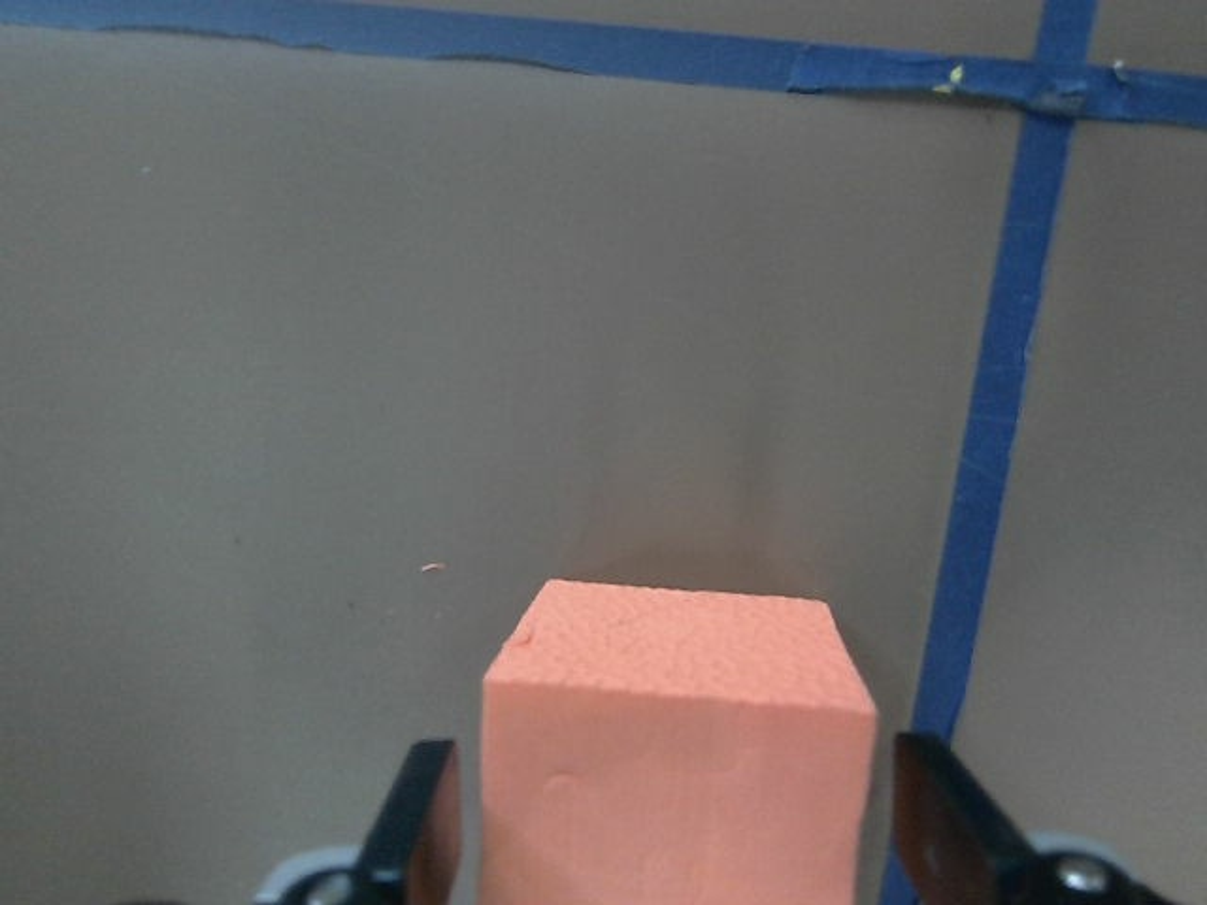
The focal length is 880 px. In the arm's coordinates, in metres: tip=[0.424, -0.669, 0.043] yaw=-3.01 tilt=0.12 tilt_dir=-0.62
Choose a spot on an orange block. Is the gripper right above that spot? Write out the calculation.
Orange block: pixel (676, 736)
Spot straight below the gripper: (672, 770)
Offset right in the picture ≈ 0.001 m
Offset up in the picture ≈ 0.018 m
Picture right, in the arm's axes = (cos(yaw), sin(yaw)) = (cos(-3.01), sin(-3.01)) = (-0.991, -0.131)
Picture up, in the arm's axes = (-sin(yaw), cos(yaw)) = (0.131, -0.991)
Move = offset right · picture right + offset up · picture up = 0.001 · (-0.991, -0.131) + 0.018 · (0.131, -0.991) = (0.001, -0.018) m
Target = tip + move = (0.424, -0.669) + (0.001, -0.018) = (0.425, -0.687) m
Distance to move = √(0.001² + (-0.018)²) = 0.018 m
Lined up (within 0.02 m)? 0.018 < 0.02, so yes
